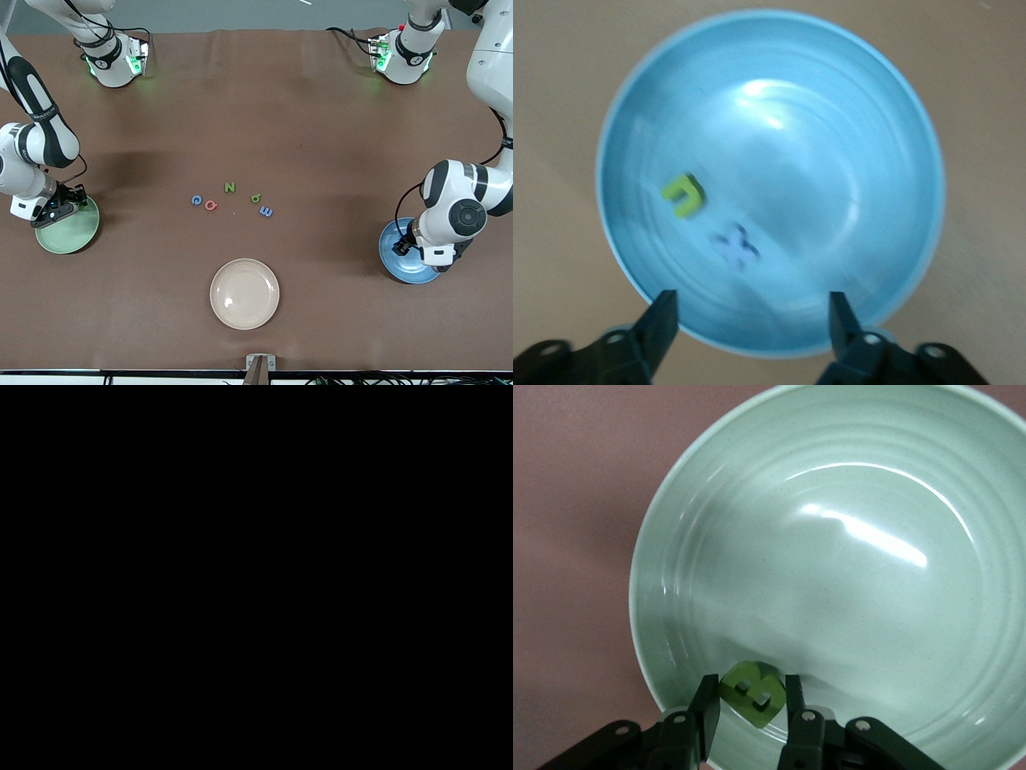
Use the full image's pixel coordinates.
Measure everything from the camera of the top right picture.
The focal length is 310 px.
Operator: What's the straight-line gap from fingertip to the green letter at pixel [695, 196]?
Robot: around 8.1cm
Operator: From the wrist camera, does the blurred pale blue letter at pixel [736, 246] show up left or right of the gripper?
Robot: left
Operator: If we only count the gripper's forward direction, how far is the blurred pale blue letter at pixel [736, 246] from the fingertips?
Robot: around 4.2cm
